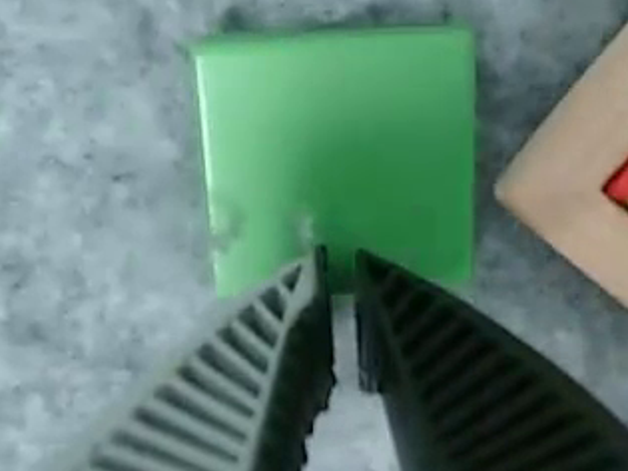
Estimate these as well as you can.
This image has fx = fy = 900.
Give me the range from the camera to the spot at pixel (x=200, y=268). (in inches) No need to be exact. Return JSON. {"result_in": 5}
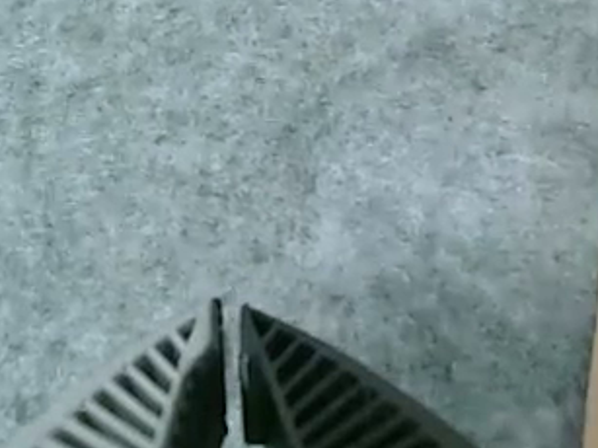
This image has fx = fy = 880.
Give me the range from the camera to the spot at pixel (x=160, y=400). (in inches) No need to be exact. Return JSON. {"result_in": 4}
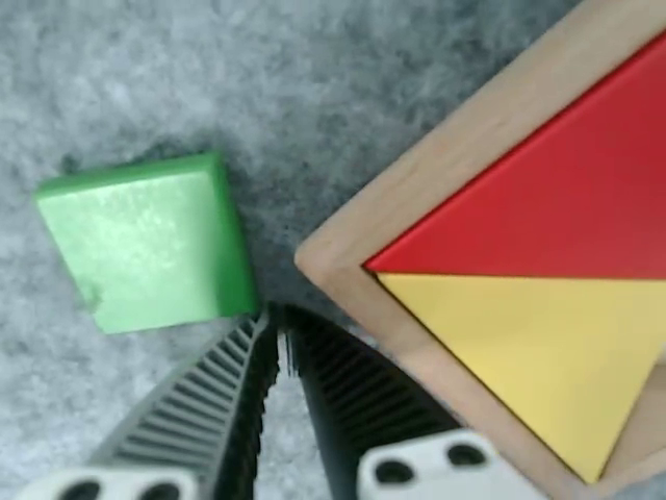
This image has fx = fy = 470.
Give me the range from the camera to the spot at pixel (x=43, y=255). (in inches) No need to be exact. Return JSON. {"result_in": 5}
